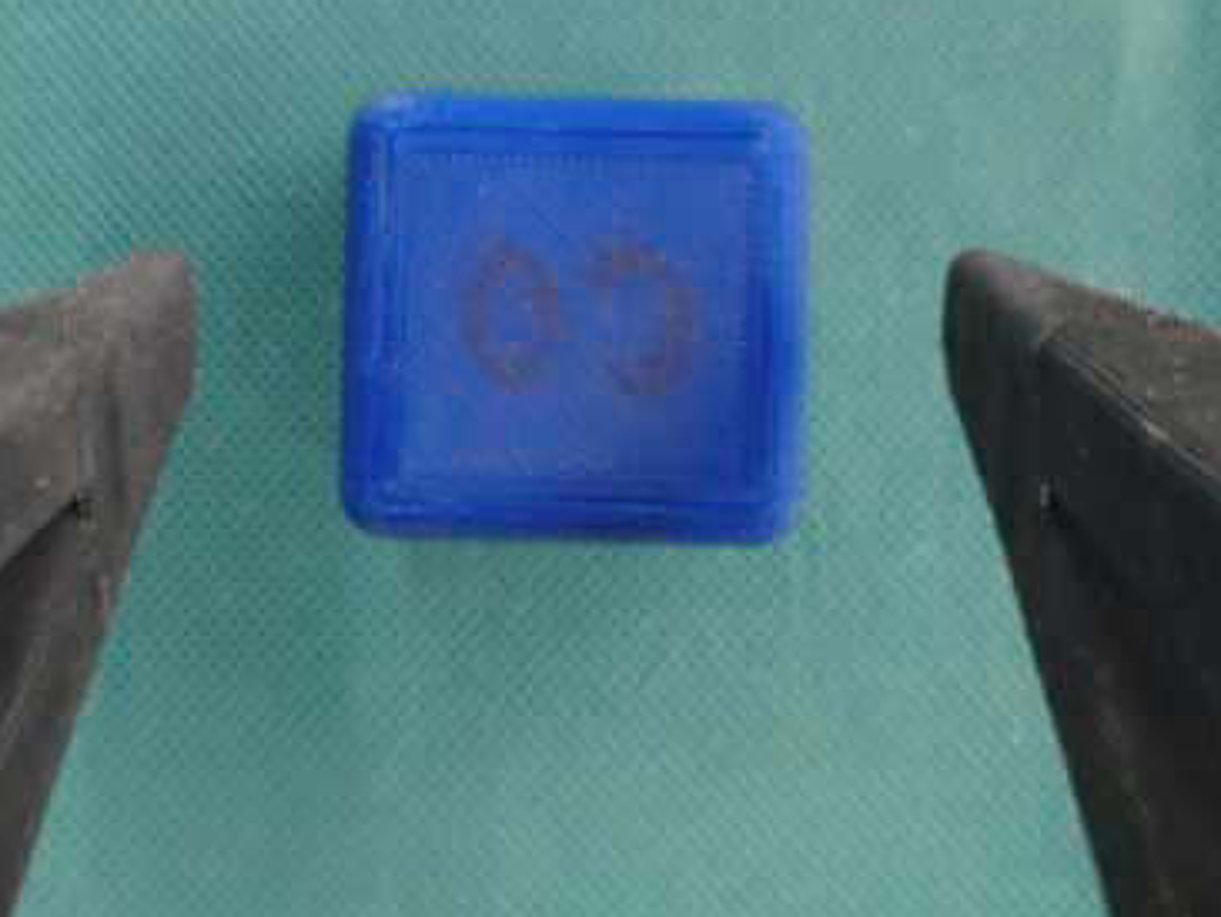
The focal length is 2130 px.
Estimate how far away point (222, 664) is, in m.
0.217
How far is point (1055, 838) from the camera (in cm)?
21.7
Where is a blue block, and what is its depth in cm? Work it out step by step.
Location: (567, 316)
Edge pixels: (346, 313), (808, 325)
Size in pixels = √((808 − 346)² + (325 − 313)²) = 462 px
Real size ≈ 3.9 cm
Depth = focal length × real size / size in pixels = 2130 × 3.9 / 462 = 18.0 cm
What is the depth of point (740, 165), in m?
0.180
